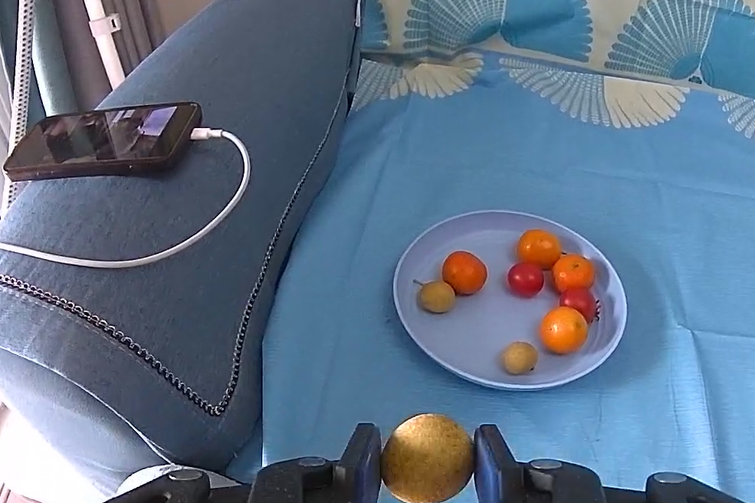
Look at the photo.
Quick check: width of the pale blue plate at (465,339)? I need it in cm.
19.3 cm
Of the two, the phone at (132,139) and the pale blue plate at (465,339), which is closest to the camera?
The phone
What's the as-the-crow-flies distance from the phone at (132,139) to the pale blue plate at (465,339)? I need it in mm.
295 mm
